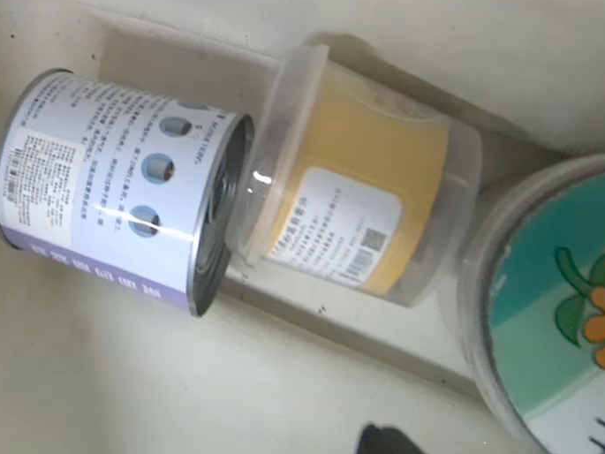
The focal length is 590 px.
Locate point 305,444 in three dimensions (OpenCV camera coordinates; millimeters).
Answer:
(-3, 73, 241)

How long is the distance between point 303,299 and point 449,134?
9.1 centimetres

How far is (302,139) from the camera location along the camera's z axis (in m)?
0.186

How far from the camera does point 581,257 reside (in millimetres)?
181

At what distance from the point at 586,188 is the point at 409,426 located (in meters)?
0.117

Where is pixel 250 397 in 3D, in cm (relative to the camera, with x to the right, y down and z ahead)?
(-2.3, 6.0, 24.4)

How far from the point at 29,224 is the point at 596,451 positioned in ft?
0.560

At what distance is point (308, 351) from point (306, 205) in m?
0.086

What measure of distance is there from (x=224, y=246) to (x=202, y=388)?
0.183 ft

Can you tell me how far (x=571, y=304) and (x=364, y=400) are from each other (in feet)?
0.322

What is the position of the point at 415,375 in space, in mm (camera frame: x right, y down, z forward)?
(39, 51, 263)

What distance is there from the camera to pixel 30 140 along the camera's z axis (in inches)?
7.42

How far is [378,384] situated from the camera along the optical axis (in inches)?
10.23

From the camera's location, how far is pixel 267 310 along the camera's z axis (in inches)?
10.46

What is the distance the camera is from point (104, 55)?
23.9 centimetres

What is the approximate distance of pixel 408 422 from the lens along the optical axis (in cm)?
25.8

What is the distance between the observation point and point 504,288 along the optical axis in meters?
0.183

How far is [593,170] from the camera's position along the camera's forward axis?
180mm
